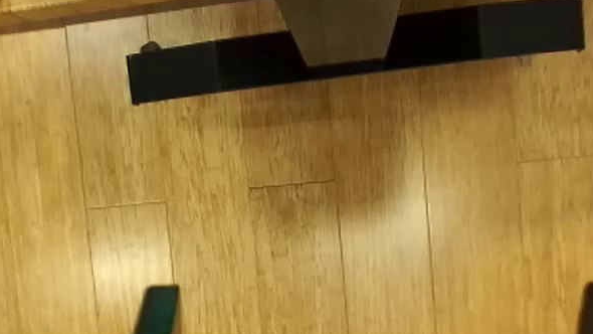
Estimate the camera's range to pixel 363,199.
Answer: About 123.1 centimetres.
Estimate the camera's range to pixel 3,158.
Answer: About 126.1 centimetres.
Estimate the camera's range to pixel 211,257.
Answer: About 124.6 centimetres.
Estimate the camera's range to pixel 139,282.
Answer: About 124.9 centimetres.
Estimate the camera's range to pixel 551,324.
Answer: About 121.2 centimetres.
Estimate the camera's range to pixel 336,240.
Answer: About 123.4 centimetres.
